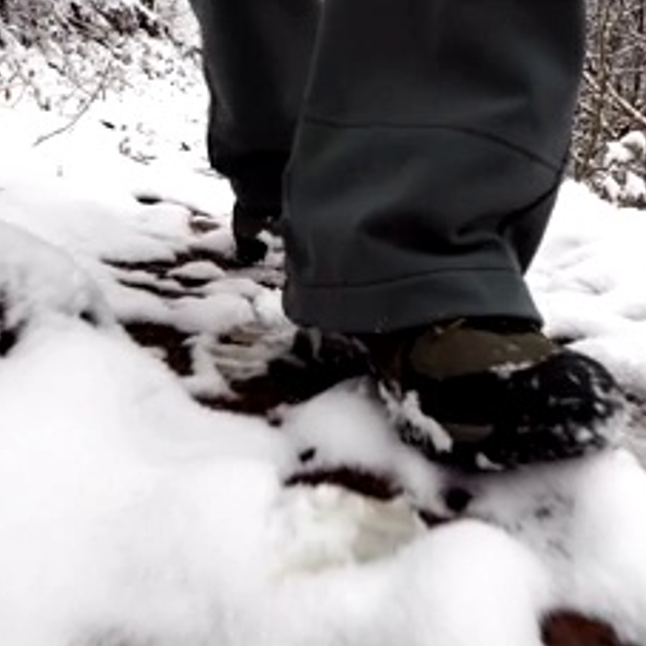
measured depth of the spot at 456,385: 62 cm
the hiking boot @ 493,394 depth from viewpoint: 61 cm
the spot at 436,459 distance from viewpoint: 64 cm
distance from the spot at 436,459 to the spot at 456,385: 6 cm
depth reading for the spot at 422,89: 68 cm
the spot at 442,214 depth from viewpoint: 66 cm
